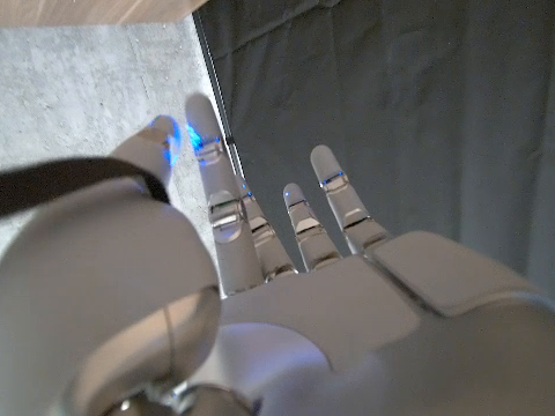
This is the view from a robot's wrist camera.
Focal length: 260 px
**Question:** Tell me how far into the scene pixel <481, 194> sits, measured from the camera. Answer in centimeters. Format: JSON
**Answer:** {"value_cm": 46.1}

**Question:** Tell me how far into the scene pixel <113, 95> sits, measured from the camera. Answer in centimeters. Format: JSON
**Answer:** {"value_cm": 59.7}

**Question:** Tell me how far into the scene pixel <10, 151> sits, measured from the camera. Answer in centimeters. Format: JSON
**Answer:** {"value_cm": 46.9}

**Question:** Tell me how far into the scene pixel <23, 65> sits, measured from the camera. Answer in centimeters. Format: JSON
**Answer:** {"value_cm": 46.9}

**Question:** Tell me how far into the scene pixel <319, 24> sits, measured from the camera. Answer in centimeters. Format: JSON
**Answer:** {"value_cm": 52.6}

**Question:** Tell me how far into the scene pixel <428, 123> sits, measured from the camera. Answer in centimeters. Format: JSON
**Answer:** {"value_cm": 47.2}

